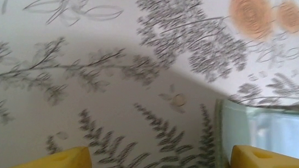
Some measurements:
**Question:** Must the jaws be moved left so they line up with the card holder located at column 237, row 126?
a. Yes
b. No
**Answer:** b

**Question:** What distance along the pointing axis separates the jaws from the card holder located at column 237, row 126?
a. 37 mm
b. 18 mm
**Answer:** a

